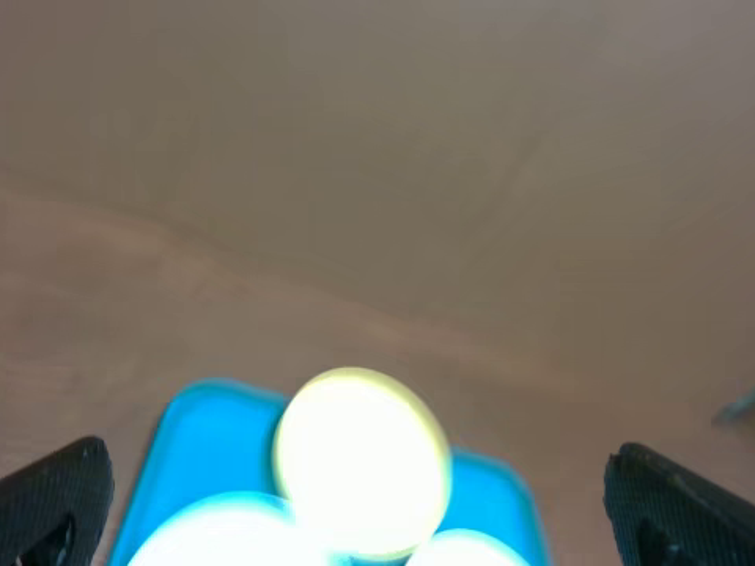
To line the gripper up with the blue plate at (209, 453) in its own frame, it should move 5.4 inches left and 10.7 inches down.
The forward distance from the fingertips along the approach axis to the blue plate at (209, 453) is 11.0 inches.
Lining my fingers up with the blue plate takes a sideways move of 5.4 inches left.
